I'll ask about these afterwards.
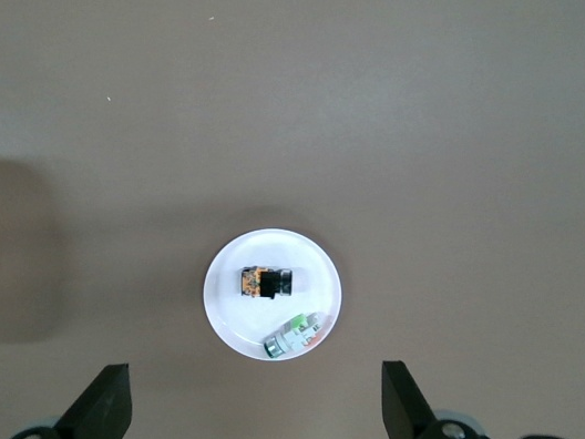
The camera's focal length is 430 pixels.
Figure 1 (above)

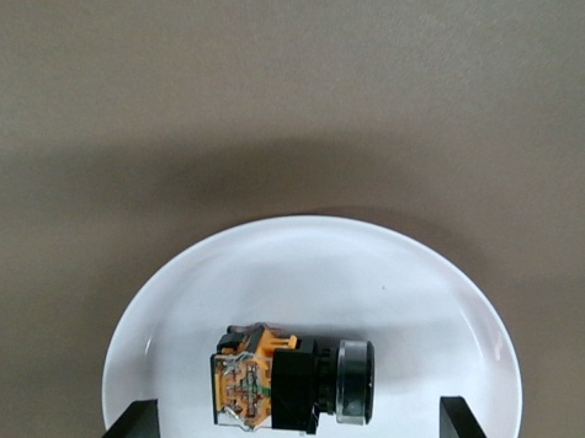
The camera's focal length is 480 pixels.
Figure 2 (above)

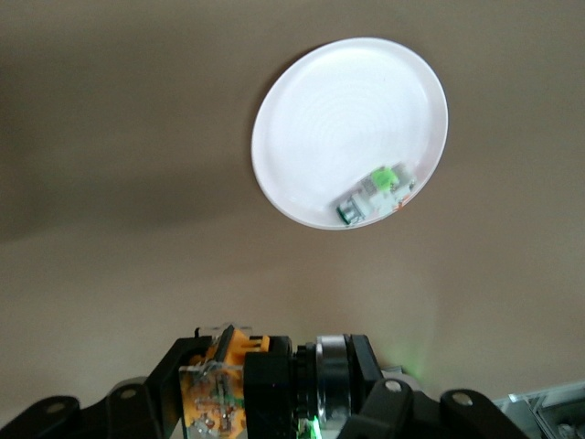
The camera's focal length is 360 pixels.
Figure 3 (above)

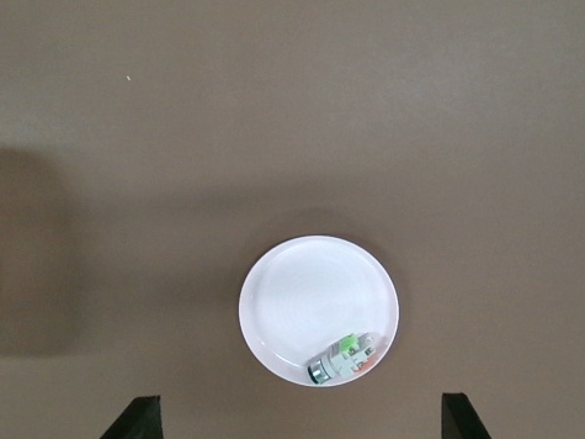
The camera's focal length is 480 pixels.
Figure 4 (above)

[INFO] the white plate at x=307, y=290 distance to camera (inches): 22.1
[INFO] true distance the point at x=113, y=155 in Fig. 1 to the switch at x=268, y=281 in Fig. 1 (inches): 10.4
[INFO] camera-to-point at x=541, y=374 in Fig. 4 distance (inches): 21.7
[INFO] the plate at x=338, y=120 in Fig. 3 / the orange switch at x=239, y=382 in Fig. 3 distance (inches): 10.2
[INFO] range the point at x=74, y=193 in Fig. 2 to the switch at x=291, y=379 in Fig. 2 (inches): 4.8
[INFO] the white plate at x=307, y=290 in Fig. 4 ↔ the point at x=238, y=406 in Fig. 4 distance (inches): 7.0
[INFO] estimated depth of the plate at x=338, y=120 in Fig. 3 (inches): 12.9
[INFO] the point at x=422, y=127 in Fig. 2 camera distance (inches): 7.6
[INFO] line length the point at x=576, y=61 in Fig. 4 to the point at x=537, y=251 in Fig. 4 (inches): 8.3
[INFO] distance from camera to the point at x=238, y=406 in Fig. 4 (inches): 23.6
